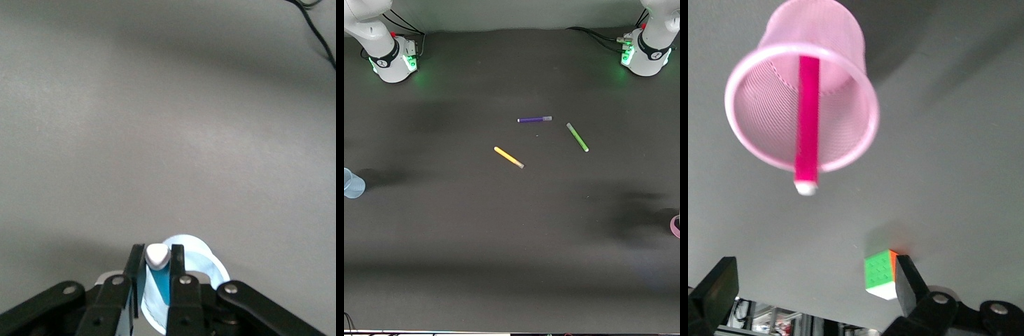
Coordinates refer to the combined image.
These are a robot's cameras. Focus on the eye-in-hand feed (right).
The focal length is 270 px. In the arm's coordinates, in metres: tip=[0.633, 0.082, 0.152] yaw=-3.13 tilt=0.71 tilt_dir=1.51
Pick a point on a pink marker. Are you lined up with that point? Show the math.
Pink marker: at (807, 124)
Going straight down, the gripper lands at: (831, 120)
Gap right in the picture ≈ -0.008 m
Gap up in the picture ≈ 0.063 m
Picture right, in the arm's axes = (cos(yaw), sin(yaw)) = (cos(-3.13), sin(-3.13)) = (-1.000, -0.012)
Picture up, in the arm's axes = (-sin(yaw), cos(yaw)) = (0.012, -1.000)
Move = gap right × picture right + gap up × picture up = -0.008 × (-1.000, -0.012) + 0.063 × (0.012, -1.000) = (0.009, -0.063) m
Goal = tip + move = (0.633, 0.082) + (0.009, -0.063) = (0.642, 0.019) m
Distance to move = √(0.009² + (-0.063)²) = 0.064 m
Lined up (within 0.02 m)? 0.064 ≥ 0.02, so no
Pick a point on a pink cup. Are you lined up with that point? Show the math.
Pink cup: at (765, 105)
Going straight down, the gripper lands at: (831, 120)
Gap right in the picture ≈ -0.044 m
Gap up in the picture ≈ 0.054 m
Picture right, in the arm's axes = (cos(yaw), sin(yaw)) = (cos(-3.13), sin(-3.13)) = (-1.000, -0.012)
Picture up, in the arm's axes = (-sin(yaw), cos(yaw)) = (0.012, -1.000)
Move = gap right × picture right + gap up × picture up = -0.044 × (-1.000, -0.012) + 0.054 × (0.012, -1.000) = (0.045, -0.053) m
Goal = tip + move = (0.633, 0.082) + (0.045, -0.053) = (0.678, 0.029) m
Distance to move = √(0.045² + (-0.053)²) = 0.070 m
Lined up (within 0.02 m)? 0.070 ≥ 0.02, so no
